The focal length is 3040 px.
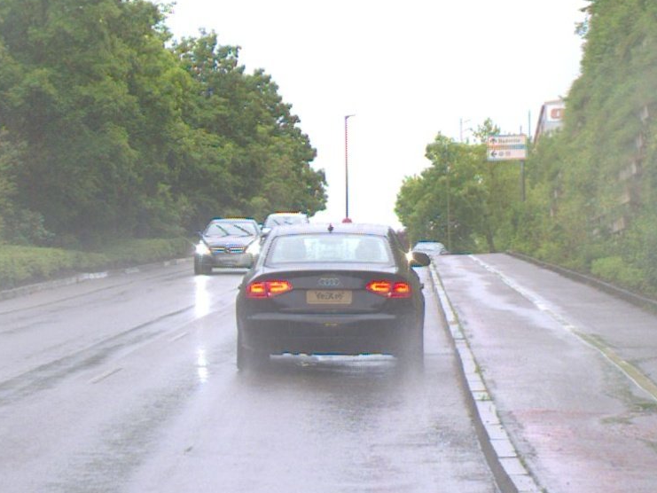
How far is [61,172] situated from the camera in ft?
235

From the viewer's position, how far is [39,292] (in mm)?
52831

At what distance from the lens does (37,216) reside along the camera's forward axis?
2667 inches

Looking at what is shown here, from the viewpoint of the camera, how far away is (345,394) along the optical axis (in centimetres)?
2715

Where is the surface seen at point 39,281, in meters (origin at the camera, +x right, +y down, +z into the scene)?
(-5.23, 0.63, 54.73)

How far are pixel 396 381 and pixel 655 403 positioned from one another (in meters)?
5.26

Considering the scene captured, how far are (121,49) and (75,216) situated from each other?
4.68m

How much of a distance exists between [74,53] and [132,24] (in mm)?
1598

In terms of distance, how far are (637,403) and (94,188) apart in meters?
58.1

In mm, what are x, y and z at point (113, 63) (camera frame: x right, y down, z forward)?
(-5089, -4297, 71686)

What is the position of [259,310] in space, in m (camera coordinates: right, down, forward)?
(-0.62, 0.57, 27.33)

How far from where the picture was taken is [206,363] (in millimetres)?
27635

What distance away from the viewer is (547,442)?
1825 cm

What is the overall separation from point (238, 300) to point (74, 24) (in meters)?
43.6

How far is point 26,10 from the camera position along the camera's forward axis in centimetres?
7008

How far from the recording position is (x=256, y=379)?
26958mm

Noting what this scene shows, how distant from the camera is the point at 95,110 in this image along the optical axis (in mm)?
70200
